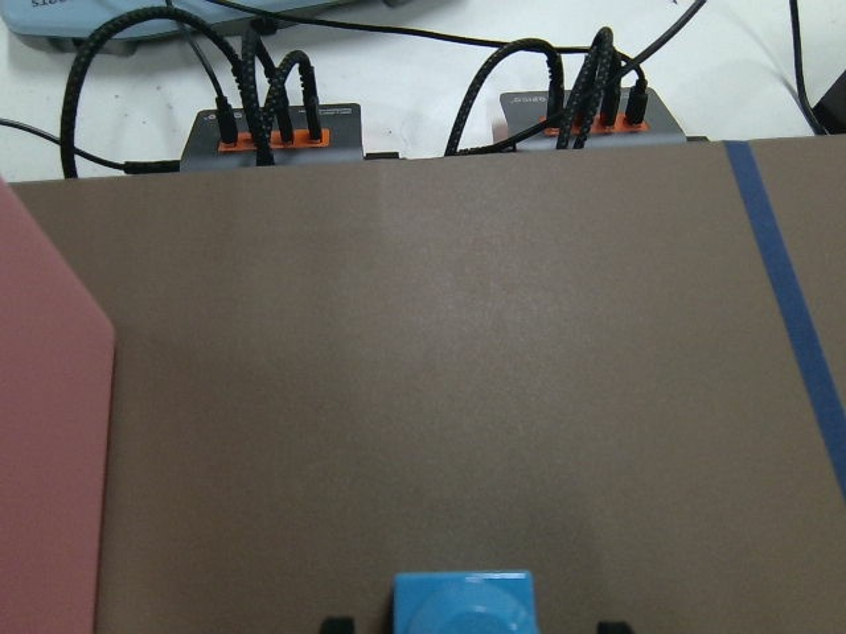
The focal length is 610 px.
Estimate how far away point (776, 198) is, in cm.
23.0
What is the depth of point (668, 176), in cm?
23.2
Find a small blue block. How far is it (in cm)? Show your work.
Pixel: (432, 601)
Endpoints: (394, 602), (533, 602)
Size in the image = 533 - 394 = 139 px
Real size ≈ 3.0 cm
Depth = focal length · real size / size in the image = 610 · 3.0 / 139 = 13.2 cm
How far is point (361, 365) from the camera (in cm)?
19.6
